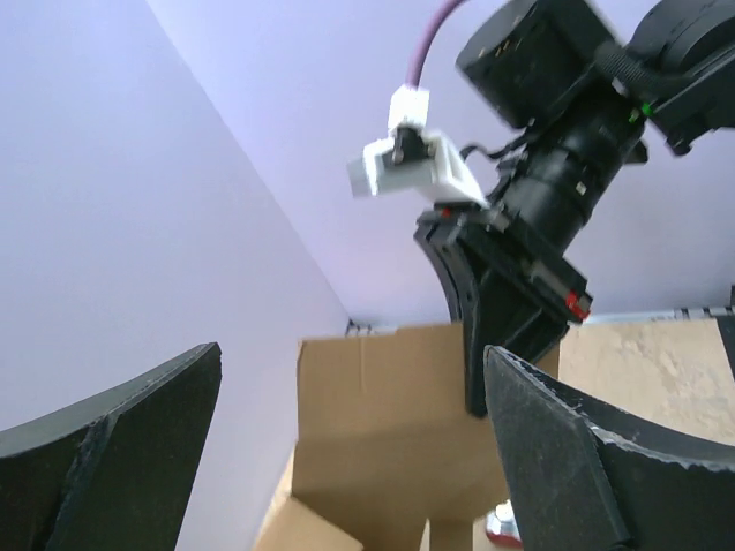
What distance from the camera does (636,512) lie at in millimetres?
63

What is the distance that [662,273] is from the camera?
2.396 ft

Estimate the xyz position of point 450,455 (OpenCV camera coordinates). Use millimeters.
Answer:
(53, 116, 287)

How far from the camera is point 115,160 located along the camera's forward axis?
2.013 feet

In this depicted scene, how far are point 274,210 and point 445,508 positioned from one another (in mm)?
684

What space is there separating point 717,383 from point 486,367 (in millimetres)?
678

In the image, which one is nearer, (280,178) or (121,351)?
(121,351)

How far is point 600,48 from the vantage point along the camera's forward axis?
23.5 centimetres

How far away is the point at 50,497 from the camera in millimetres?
69

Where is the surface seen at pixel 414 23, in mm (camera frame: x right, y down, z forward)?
(62, -331, 588)

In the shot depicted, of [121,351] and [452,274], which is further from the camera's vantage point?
[121,351]

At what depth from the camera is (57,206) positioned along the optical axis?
543 millimetres

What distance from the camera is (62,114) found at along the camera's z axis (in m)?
0.560

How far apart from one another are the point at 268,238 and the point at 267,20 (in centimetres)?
36.7

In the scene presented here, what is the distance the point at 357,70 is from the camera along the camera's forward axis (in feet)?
2.159

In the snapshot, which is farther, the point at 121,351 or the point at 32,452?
the point at 121,351

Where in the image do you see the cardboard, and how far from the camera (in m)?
[379, 425], 0.266 m

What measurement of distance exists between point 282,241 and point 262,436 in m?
0.366
